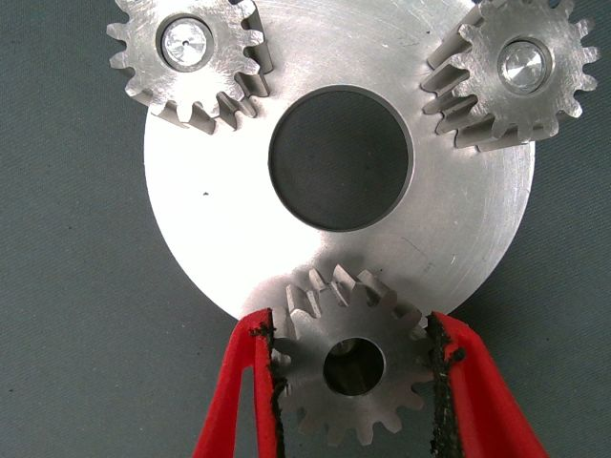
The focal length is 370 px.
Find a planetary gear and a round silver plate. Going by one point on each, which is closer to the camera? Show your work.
Planetary gear: at (350, 323), depth: about 9.0 cm
Round silver plate: at (241, 245), depth: about 12.9 cm
Compare the depths: 9.0 < 12.9
Answer: planetary gear
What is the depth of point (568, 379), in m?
0.147
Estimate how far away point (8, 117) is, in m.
0.128
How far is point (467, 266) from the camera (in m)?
0.133
